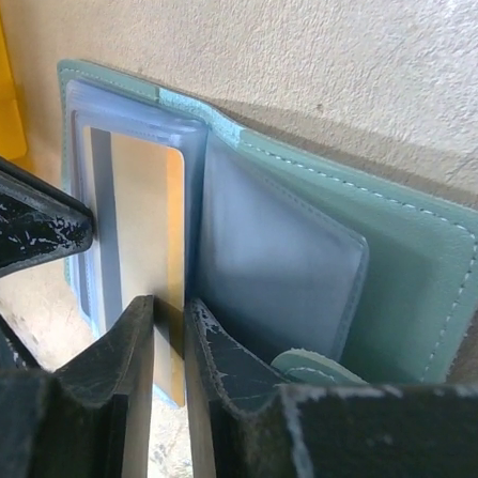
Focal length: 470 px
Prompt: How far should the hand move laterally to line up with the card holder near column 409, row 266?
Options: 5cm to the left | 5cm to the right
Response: 5cm to the right

